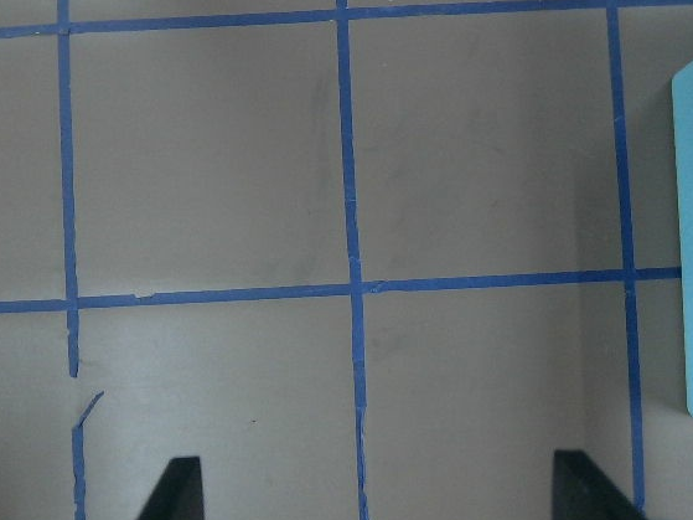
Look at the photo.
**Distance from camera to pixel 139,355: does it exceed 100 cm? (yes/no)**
No.

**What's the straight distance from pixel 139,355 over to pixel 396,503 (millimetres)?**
Around 257 mm.

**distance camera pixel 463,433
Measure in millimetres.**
Around 502 mm.

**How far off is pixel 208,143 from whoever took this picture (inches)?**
Around 19.5 in.

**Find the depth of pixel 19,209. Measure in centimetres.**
Around 49.2 cm.

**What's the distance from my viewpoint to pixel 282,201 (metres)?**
Around 0.498 m.

